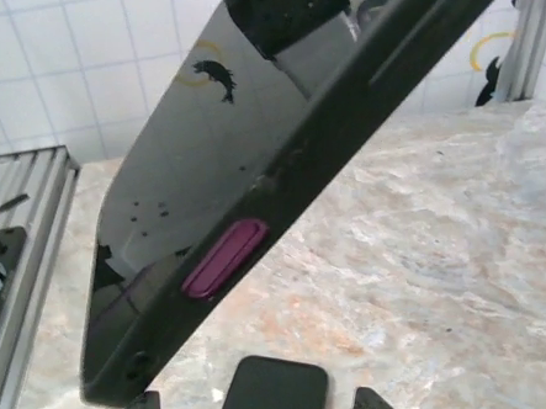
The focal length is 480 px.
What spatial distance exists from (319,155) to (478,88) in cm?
84.2

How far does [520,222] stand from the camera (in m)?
0.523

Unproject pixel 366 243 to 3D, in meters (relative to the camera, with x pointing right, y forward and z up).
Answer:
(0.097, 0.508, -0.041)

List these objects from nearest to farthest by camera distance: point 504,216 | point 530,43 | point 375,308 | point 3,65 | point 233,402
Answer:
point 233,402
point 375,308
point 504,216
point 3,65
point 530,43

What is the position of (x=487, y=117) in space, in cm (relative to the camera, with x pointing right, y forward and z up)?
(31.1, 72.8, 12.6)

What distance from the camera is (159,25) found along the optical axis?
67.0 centimetres

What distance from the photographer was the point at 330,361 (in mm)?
388

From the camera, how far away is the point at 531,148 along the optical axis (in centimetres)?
64.6

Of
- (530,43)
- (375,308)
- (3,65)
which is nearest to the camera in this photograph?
(375,308)

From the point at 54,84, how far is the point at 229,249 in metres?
0.707

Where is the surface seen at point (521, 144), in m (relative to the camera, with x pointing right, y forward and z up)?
(0.327, 0.656, 0.078)

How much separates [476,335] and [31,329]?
1.316 feet

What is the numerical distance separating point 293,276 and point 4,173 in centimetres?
47.8

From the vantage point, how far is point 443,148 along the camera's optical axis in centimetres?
66.0

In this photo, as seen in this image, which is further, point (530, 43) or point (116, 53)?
point (530, 43)

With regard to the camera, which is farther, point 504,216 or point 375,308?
point 504,216

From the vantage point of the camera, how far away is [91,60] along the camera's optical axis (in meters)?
0.678

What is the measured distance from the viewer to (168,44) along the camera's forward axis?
2.253ft

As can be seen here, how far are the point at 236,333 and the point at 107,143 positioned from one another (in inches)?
17.80

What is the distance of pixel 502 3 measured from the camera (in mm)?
748

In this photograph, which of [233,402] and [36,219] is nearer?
[233,402]

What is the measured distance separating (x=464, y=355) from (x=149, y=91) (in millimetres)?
553

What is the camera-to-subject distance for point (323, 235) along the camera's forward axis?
52.2 centimetres
